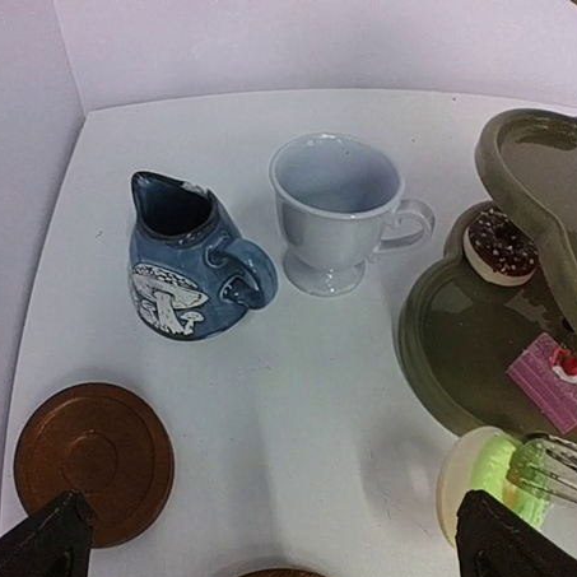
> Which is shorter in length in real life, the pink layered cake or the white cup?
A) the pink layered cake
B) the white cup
A)
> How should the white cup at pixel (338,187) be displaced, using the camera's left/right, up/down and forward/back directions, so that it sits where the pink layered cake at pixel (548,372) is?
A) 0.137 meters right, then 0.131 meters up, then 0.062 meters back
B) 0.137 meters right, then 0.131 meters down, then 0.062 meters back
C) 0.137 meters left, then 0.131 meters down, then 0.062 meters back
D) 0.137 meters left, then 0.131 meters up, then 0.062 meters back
B)
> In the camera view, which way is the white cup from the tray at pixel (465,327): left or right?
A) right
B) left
B)
